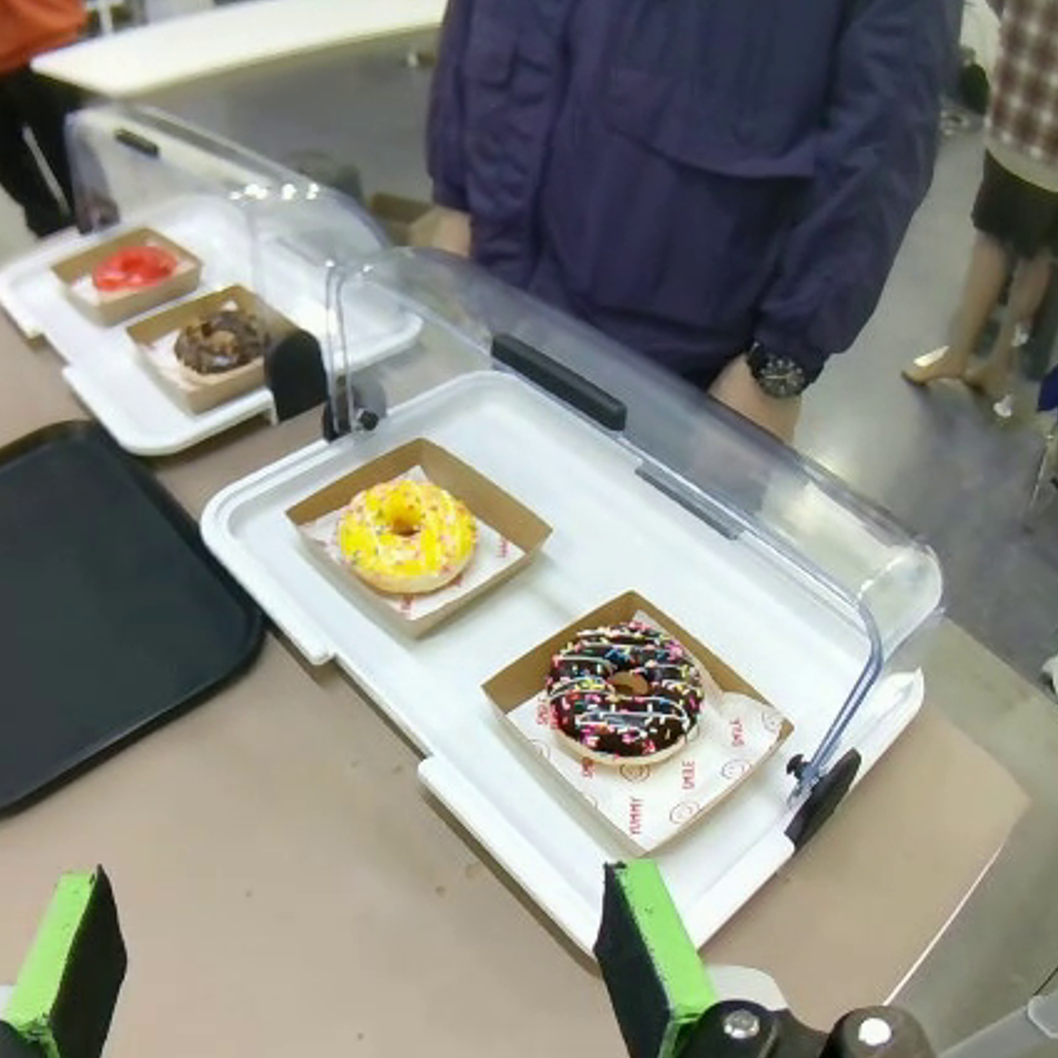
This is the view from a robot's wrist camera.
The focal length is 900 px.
nearer item, the white tray at x=501, y=424 vs the donut at x=623, y=685: donut
